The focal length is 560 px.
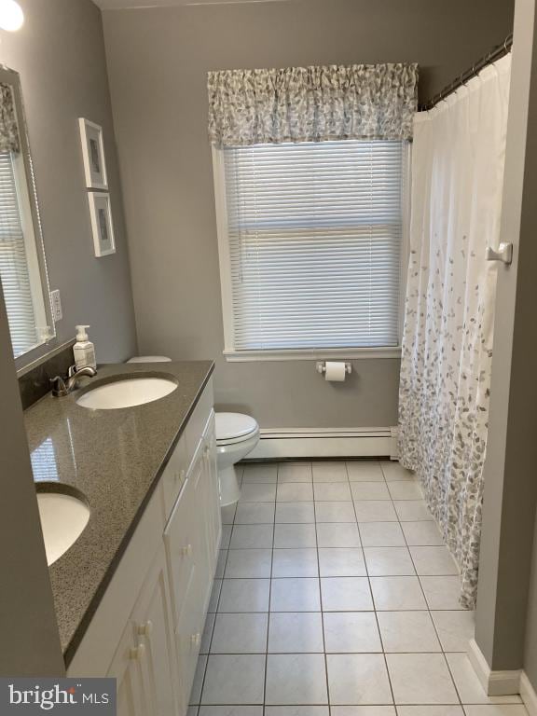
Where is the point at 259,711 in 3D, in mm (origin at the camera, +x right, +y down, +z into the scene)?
(-28, 1115, 1770)

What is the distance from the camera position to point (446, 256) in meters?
2.43

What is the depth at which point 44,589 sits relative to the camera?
626 millimetres

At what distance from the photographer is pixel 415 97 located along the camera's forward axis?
9.36 ft

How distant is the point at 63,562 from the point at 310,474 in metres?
2.37

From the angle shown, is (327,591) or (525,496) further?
(327,591)

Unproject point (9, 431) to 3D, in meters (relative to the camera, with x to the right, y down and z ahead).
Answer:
(-0.26, 0.07, 0.57)

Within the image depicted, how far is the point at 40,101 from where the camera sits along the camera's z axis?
2.12 metres

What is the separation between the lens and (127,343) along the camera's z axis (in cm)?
309

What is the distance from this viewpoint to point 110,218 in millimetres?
2832

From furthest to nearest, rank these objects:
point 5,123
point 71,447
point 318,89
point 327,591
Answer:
point 318,89, point 327,591, point 5,123, point 71,447

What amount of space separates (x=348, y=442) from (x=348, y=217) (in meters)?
1.32

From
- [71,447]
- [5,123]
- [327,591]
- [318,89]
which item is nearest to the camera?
[71,447]

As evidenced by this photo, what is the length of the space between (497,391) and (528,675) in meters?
0.89

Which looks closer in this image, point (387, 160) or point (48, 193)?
point (48, 193)

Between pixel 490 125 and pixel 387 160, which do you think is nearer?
pixel 490 125

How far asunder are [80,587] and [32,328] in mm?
1268

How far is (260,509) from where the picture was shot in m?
2.96

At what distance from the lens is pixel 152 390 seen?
227cm

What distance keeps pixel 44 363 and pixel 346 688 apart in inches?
60.4

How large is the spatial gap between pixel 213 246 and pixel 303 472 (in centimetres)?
142

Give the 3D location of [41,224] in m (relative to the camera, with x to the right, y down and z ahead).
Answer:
(-0.85, -0.50, 2.09)

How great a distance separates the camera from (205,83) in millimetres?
2936
